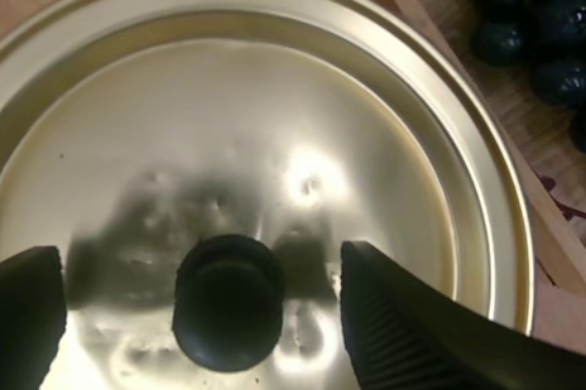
<question>Width of the black knob greater than 0.4 inches?
A) Yes B) No</question>
<answer>A)</answer>
<question>Measure the black knob @ <230, 282> to the pot @ <174, 107>, straight line. Report lengths in inches. A rough figure will do.</question>
<answer>2 inches.</answer>
<question>Depth to the black knob, please. Report lengths in inches. A rough figure will do.</question>
<answer>4 inches.</answer>
